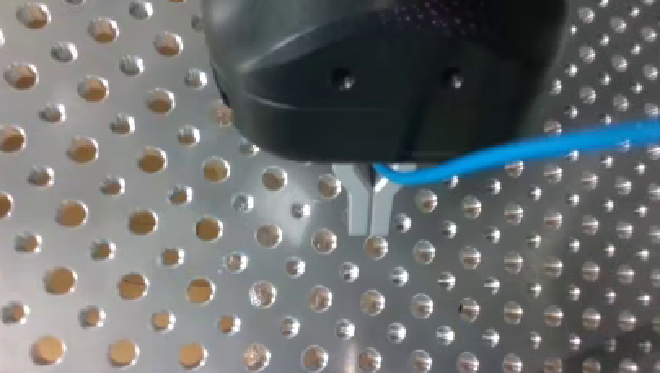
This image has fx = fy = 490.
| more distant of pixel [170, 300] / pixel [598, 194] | Pixel [598, 194]. |
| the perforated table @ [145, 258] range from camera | 155 mm. |
